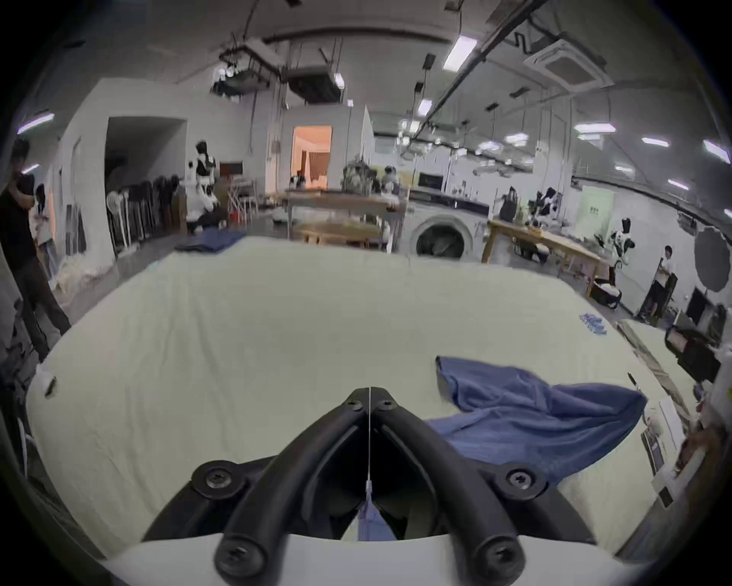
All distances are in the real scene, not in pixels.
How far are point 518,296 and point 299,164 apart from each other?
652.3cm

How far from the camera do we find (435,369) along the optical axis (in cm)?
37.5

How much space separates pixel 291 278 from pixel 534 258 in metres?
4.535

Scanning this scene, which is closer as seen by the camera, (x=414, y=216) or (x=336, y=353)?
(x=336, y=353)

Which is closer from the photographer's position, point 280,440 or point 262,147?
point 280,440

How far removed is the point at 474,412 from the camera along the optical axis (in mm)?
289

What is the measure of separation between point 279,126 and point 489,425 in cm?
706.2

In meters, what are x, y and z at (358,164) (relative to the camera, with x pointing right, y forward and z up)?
(-0.055, 1.441, 0.963)

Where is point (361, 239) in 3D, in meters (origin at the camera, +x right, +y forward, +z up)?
(-0.031, 1.554, 0.396)

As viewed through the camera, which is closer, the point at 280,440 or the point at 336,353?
the point at 280,440

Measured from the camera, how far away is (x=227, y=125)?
353.2 cm

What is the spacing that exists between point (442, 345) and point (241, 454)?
0.410 metres

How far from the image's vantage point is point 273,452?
211 mm

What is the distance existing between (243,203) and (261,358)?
4.406m

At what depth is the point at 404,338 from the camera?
440mm

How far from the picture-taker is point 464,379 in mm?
342

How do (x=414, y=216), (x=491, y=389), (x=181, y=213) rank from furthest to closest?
(x=181, y=213)
(x=414, y=216)
(x=491, y=389)

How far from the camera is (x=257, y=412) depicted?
10.07 inches

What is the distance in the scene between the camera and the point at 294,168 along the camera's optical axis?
17.886ft

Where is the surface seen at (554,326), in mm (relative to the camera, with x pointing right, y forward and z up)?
(605, 523, -107)

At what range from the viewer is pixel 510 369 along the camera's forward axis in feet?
1.183

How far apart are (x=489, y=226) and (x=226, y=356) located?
64.76 inches

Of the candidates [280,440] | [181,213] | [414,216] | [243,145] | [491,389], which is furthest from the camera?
[243,145]
